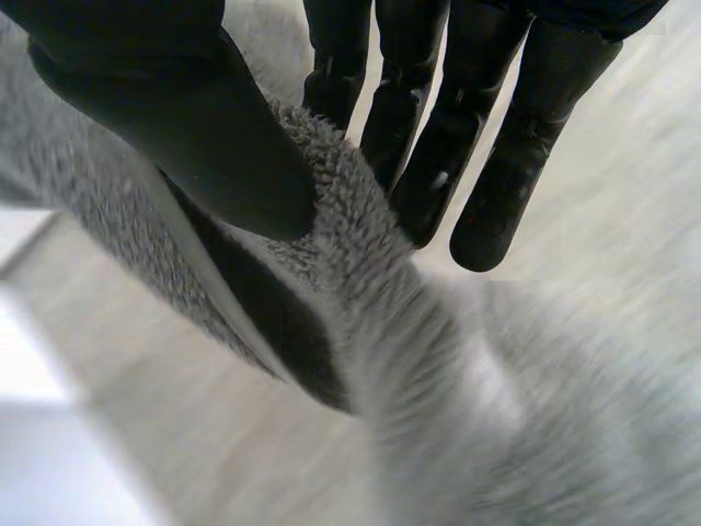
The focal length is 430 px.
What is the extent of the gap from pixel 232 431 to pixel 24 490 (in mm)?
236

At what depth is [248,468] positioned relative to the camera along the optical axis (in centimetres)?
57.9

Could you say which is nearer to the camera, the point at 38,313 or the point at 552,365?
the point at 552,365

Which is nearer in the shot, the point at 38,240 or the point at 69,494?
the point at 69,494

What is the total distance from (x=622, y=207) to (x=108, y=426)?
2.625ft

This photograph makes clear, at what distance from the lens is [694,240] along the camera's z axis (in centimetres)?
54.1

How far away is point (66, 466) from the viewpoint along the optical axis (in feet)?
1.814

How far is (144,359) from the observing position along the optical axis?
2.208 feet

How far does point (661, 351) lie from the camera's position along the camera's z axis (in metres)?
0.514

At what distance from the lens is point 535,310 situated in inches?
21.91

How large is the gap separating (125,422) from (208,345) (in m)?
0.168

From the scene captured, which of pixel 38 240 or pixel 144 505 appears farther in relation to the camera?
pixel 38 240

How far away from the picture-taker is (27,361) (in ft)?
2.222

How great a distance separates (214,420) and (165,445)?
0.266 feet

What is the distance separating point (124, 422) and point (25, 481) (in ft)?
0.511

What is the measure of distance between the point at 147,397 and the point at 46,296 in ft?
0.977

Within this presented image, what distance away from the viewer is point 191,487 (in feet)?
1.931

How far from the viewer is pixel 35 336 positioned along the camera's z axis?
73.8cm

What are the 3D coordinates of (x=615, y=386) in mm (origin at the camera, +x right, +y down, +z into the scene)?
(318, 150, 507)

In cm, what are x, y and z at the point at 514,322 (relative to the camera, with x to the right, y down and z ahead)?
(21.7, 8.2, 55.7)

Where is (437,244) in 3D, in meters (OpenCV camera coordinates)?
(0.130, -0.021, 0.620)
